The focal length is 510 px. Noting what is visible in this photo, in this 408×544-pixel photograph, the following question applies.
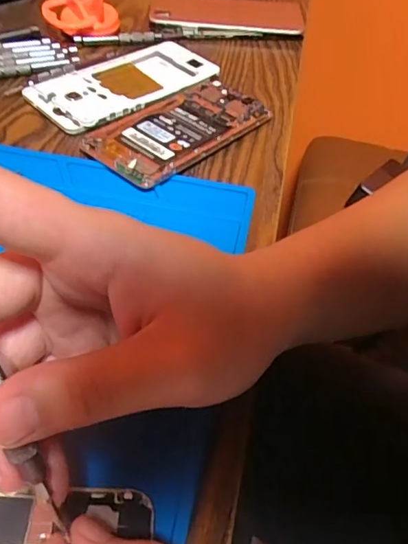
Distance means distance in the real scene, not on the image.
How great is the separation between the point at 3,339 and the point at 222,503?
11.0 cm

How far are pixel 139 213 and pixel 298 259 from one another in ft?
0.43

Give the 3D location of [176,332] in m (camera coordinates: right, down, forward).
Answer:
(-0.009, 0.020, 0.166)

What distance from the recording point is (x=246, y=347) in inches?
7.20

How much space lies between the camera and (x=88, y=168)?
0.35m

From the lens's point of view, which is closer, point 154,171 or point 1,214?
point 1,214

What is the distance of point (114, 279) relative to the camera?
0.543 ft

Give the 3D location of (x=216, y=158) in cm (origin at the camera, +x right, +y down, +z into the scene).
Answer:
(0.9, -8.2, 36.7)

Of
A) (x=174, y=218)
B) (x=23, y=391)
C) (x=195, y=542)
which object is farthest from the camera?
(x=174, y=218)

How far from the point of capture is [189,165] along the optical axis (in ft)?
1.16

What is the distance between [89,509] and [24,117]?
303mm

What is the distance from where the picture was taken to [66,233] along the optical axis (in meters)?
0.16

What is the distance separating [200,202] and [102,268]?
0.18 meters

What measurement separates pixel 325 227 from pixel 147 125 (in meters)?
0.18

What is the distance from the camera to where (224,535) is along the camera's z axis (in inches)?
7.79

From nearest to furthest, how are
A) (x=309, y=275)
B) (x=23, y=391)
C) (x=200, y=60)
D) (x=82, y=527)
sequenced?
(x=23, y=391) < (x=82, y=527) < (x=309, y=275) < (x=200, y=60)

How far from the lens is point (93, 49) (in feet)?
1.55

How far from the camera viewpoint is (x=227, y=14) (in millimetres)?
546

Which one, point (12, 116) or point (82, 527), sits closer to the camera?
point (82, 527)

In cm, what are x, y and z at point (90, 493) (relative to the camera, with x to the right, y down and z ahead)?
(-4.5, 8.8, 19.9)

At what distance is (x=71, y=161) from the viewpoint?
0.35 metres

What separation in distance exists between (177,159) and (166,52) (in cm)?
16.4

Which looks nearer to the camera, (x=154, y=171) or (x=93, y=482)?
(x=93, y=482)
